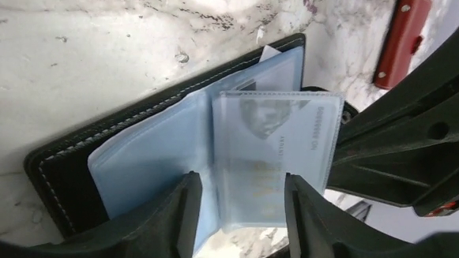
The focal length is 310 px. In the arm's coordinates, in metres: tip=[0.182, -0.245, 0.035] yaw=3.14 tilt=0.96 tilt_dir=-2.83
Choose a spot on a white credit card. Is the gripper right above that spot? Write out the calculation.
White credit card: at (271, 133)
Where the gripper would land: (217, 168)
Gap right in the picture ≈ 0.018 m
Gap up in the picture ≈ 0.019 m
Picture right, in the arm's axes = (cos(yaw), sin(yaw)) = (cos(3.14), sin(3.14)) = (-1.000, 0.002)
Picture up, in the arm's axes = (-sin(yaw), cos(yaw)) = (-0.002, -1.000)
Move = gap right * picture right + gap up * picture up = 0.018 * (-1.000, 0.002) + 0.019 * (-0.002, -1.000) = (-0.018, -0.019) m
Target = tip + move = (0.182, -0.245) + (-0.018, -0.019) = (0.164, -0.264) m
Distance to move = sqrt((-0.018)^2 + (-0.019)^2) = 0.026 m
Lined up (within 0.02 m)? 0.026 >= 0.02, so no
